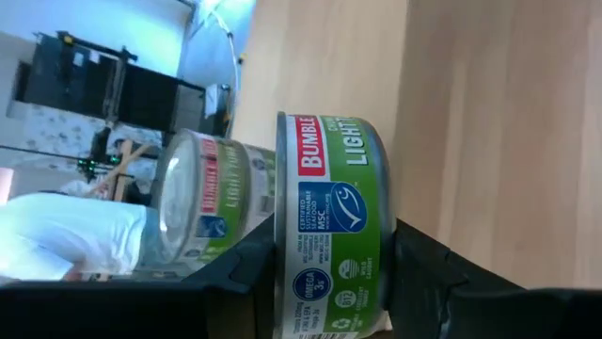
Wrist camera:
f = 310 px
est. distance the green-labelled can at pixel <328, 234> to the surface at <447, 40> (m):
0.288
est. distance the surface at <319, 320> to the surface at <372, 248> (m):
0.027
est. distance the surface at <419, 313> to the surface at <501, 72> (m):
0.251
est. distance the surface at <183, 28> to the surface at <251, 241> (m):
4.444
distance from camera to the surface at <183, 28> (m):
3.833
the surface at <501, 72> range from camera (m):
0.248
